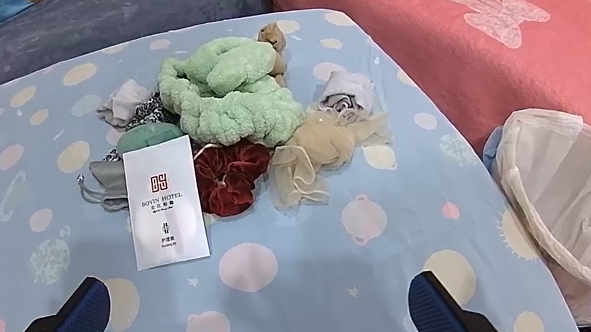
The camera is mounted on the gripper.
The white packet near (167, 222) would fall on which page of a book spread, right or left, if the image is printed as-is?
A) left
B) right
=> A
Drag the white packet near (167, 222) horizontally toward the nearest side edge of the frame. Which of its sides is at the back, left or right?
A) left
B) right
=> B
